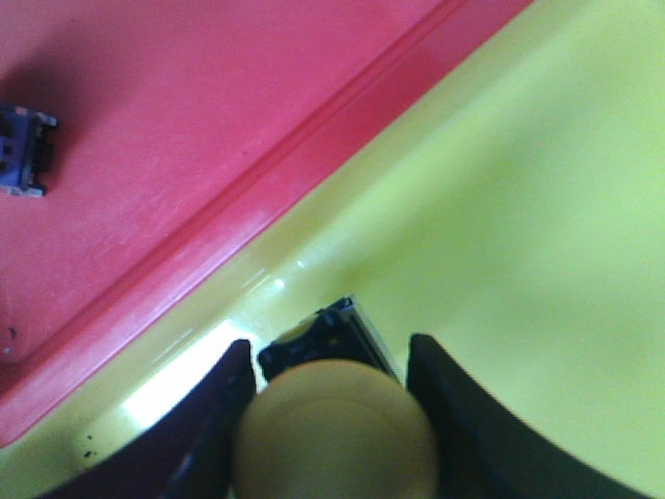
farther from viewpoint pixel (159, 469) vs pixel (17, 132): pixel (17, 132)
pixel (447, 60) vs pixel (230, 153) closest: pixel (447, 60)
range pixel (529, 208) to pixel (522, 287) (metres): 0.030
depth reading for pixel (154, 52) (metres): 0.198
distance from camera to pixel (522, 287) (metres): 0.193
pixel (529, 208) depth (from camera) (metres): 0.192
